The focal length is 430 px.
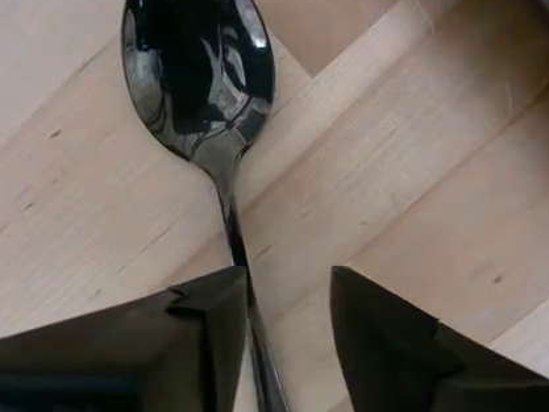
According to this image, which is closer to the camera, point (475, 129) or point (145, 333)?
point (145, 333)

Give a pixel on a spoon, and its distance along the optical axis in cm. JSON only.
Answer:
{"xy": [199, 50], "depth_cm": 9.8}

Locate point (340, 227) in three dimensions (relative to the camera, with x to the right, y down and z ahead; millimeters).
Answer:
(17, 6, 116)

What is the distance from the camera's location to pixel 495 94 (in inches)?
4.57

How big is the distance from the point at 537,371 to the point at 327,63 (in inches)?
4.16

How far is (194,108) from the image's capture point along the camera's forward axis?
0.330 feet

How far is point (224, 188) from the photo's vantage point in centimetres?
10.9

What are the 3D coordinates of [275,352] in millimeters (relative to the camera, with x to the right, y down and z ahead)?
(0, 40, 118)

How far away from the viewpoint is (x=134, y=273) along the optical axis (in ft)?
0.360

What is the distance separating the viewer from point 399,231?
0.387 ft

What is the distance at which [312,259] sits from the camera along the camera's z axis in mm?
116

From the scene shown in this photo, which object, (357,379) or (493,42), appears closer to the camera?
(357,379)

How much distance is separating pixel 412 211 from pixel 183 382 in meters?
0.080

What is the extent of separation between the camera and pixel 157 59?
0.322ft

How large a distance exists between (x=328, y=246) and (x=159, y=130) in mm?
53

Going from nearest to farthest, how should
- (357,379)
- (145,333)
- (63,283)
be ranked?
1. (145,333)
2. (357,379)
3. (63,283)

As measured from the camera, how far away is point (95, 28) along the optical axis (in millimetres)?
101

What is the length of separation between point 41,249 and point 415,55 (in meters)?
0.109
